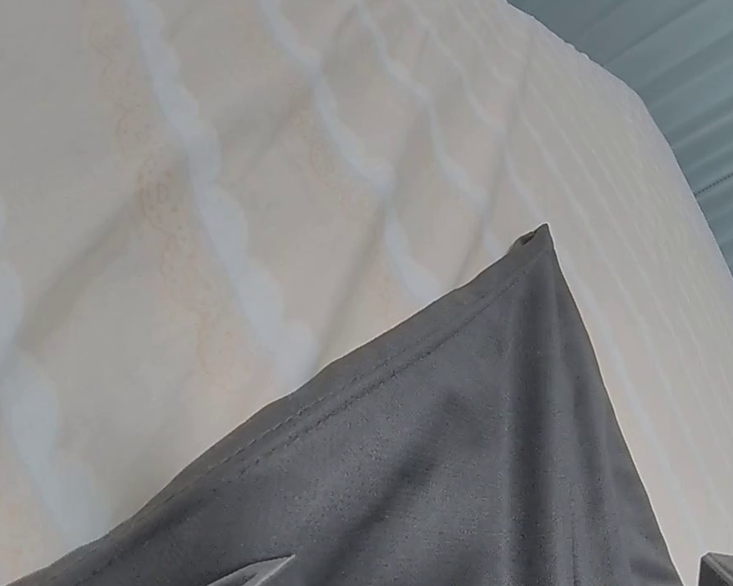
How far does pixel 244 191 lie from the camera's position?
0.541ft

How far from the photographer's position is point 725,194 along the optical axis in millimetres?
1073

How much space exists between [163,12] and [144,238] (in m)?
0.12

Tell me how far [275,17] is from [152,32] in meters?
0.07

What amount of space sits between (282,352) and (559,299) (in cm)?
17.3

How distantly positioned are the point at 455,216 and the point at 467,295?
0.05 metres

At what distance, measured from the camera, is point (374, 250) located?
0.615 feet

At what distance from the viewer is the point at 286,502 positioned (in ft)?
0.39

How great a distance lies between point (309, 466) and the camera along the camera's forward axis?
12.8 centimetres

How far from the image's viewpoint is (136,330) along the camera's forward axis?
0.409 feet

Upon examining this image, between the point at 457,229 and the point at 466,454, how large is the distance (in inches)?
4.69

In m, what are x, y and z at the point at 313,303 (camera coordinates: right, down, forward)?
(-0.019, 0.004, 0.159)

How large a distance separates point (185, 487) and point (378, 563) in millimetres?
63

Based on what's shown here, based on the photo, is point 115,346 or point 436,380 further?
point 436,380

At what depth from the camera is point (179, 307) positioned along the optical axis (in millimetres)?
135

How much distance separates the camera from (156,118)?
0.517 feet

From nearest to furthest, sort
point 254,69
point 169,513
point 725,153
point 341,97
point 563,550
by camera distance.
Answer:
1. point 169,513
2. point 563,550
3. point 254,69
4. point 341,97
5. point 725,153

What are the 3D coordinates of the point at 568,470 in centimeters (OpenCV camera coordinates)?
(9.5, 8.6, 18.1)

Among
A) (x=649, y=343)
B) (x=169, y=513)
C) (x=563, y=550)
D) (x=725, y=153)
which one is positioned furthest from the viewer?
(x=725, y=153)

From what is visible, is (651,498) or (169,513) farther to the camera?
(651,498)

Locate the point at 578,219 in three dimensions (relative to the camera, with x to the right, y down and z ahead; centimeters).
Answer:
(17.3, -6.7, 33.3)

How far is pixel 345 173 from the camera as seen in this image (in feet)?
0.65

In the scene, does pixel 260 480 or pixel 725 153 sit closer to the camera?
pixel 260 480
